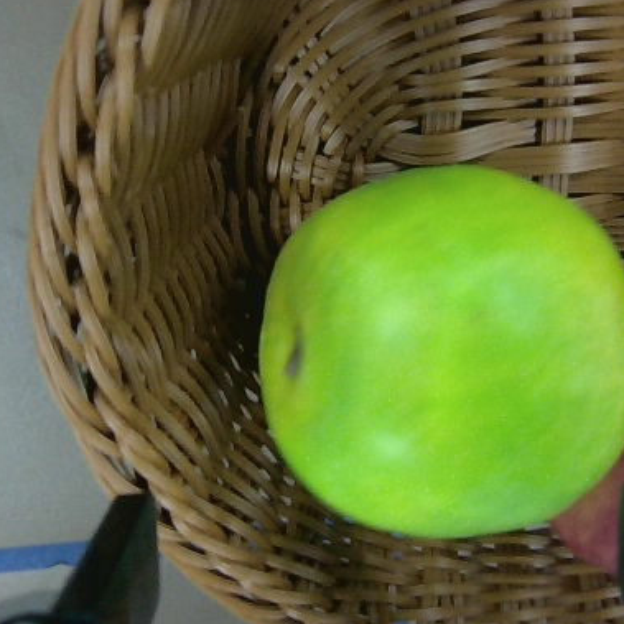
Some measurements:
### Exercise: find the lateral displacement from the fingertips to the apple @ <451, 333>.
Approximately 1.2cm right.

